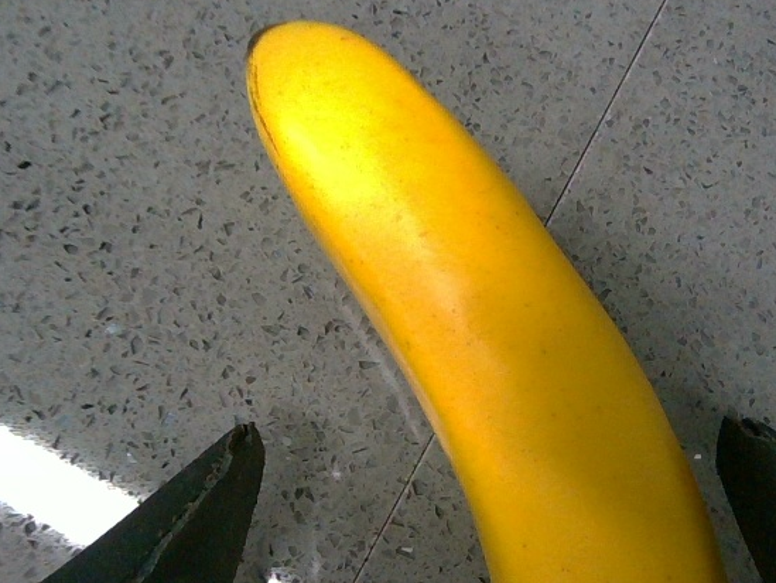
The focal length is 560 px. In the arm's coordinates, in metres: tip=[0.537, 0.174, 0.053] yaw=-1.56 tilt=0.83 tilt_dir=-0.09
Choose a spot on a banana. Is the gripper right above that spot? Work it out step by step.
Banana: pixel (498, 360)
Where the gripper would land: (472, 434)
Offset right in the picture ≈ -0.001 m
Offset up in the picture ≈ 0.009 m
Picture right, in the arm's axes = (cos(yaw), sin(yaw)) = (cos(-1.56), sin(-1.56)) = (0.011, -1.000)
Picture up, in the arm's axes = (-sin(yaw), cos(yaw)) = (1.000, 0.011)
Move = offset right · picture right + offset up · picture up = -0.001 · (0.011, -1.000) + 0.009 · (1.000, 0.011) = (0.009, 0.001) m
Target = tip + move = (0.537, 0.174) + (0.009, 0.001) = (0.546, 0.175) m
Length of the move = √(0.009² + 0.001²) = 0.009 m
Lined up (within 0.02 m)? 0.009 < 0.02, so yes
